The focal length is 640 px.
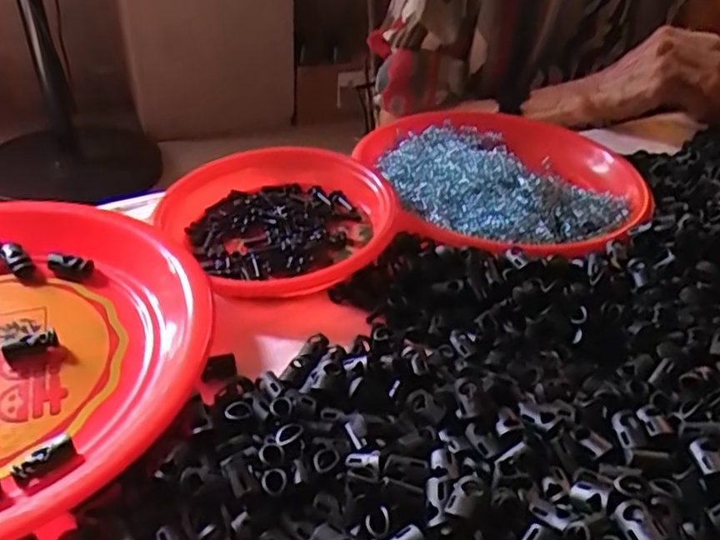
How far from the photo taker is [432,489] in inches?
10.47

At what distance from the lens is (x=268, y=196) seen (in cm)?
47.1

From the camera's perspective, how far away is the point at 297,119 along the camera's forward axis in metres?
1.687

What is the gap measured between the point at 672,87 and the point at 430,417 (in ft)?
1.393

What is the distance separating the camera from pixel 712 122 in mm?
601

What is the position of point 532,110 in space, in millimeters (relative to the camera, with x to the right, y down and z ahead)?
(171, -157, 635)

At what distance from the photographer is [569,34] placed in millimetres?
725

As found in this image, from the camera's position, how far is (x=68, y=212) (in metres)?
0.429

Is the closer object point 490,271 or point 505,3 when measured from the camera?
point 490,271

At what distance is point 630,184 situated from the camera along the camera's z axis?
483 millimetres

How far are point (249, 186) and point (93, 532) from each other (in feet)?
0.982

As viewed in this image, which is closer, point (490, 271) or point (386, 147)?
point (490, 271)

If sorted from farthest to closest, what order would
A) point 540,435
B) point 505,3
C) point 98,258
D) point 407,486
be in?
point 505,3 → point 98,258 → point 540,435 → point 407,486

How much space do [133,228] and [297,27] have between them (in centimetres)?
134.8

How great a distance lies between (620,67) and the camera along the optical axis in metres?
0.613

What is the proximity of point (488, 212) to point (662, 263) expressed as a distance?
0.116 m

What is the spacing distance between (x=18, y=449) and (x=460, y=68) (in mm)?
576

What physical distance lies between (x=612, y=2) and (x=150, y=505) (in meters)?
0.700

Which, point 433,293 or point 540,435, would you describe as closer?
point 540,435

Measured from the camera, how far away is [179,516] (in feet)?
0.899

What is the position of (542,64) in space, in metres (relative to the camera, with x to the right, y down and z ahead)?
(0.206, -0.232, 0.727)

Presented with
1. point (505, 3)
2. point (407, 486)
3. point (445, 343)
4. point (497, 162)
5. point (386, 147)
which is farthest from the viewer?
point (505, 3)

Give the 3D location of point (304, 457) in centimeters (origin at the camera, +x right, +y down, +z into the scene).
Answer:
(-2.5, 8.4, 29.0)
